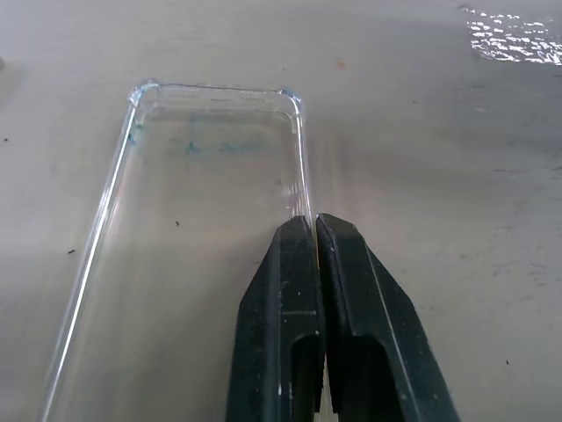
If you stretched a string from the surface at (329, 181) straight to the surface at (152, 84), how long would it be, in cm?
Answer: Approx. 7.4cm
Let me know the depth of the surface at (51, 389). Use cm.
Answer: Approx. 7.7cm
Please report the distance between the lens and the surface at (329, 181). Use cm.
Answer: Approx. 11.1cm
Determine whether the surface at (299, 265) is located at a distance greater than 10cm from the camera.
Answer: No
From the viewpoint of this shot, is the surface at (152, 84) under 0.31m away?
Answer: Yes
